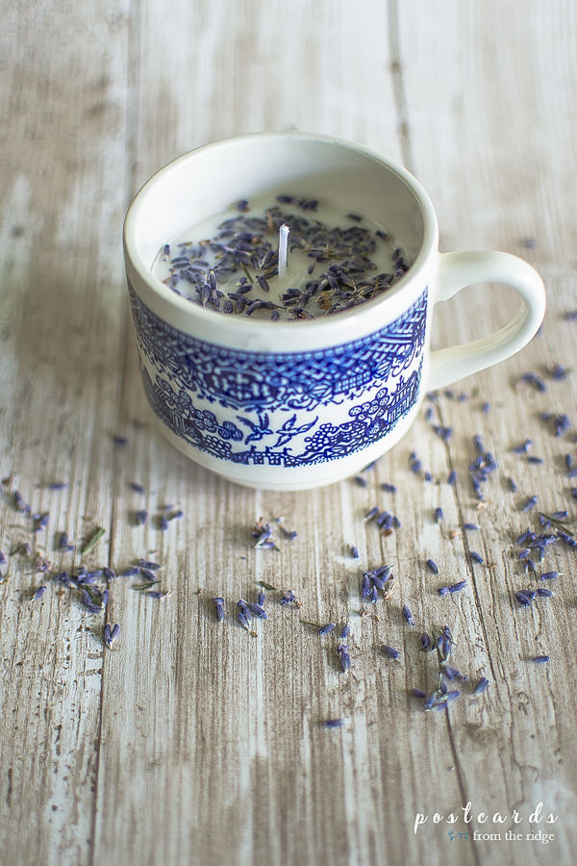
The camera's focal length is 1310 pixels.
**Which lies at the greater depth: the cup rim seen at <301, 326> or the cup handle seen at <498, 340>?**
I think the cup handle.

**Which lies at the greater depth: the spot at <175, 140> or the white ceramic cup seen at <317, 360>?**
I think the spot at <175, 140>.

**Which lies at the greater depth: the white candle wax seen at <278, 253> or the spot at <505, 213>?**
I think the spot at <505, 213>.

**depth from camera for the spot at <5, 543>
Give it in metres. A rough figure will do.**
Maybe 0.39 metres.

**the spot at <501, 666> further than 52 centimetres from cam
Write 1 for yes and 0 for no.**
0

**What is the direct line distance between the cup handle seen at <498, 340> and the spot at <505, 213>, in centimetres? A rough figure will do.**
About 13 centimetres apart.

